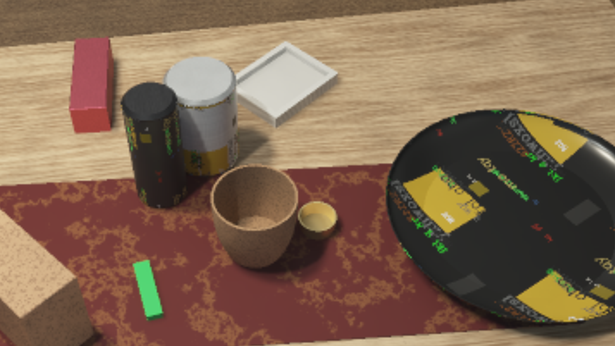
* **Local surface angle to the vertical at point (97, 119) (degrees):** 0
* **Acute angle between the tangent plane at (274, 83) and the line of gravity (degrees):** 90
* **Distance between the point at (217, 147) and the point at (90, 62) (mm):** 210
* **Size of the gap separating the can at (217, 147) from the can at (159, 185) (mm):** 7
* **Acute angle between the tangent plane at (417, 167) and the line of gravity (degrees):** 66
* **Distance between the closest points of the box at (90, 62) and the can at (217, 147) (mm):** 77
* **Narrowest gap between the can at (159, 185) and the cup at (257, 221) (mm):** 54
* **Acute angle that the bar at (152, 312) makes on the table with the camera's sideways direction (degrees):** 71
